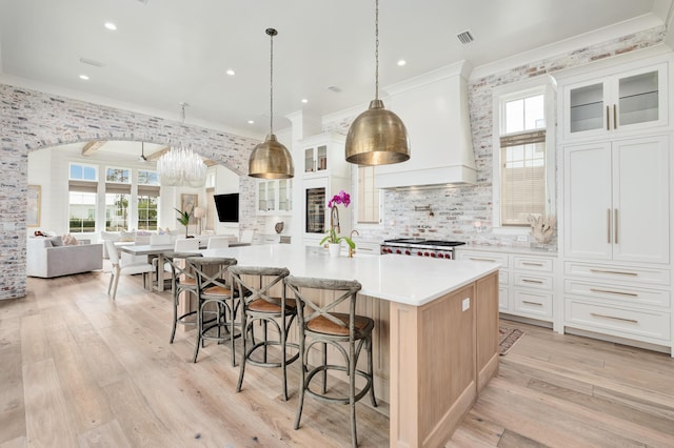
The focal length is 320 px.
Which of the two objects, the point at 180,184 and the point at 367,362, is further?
the point at 180,184

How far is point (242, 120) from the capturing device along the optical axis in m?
6.63

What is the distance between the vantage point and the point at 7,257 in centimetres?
475

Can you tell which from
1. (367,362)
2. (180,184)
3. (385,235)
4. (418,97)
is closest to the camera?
(367,362)

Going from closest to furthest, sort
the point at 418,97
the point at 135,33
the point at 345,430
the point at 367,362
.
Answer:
the point at 345,430 < the point at 367,362 < the point at 135,33 < the point at 418,97

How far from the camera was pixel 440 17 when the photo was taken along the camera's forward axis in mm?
3217

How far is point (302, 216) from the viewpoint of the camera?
244 inches

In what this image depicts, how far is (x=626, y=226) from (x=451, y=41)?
2647mm

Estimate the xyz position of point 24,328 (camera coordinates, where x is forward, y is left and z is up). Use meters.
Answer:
(3.57, 3.49, -1.17)

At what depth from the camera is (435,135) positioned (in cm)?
436

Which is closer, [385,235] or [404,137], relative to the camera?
[404,137]

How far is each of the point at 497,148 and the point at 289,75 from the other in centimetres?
305

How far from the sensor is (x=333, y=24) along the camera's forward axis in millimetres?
3363

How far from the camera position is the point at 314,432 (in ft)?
6.17

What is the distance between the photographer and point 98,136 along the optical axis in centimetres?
539

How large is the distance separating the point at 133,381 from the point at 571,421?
3.07 meters

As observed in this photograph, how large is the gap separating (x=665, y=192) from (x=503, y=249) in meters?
1.47

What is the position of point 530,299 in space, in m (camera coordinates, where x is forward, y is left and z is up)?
(3.66, -2.21, -0.86)

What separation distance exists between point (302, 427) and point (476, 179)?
148 inches

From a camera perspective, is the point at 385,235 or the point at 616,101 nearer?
the point at 616,101

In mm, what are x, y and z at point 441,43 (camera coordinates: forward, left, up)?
(3701, -1213, 2091)

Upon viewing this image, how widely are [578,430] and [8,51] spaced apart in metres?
6.72

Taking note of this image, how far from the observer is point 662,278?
2.93 metres
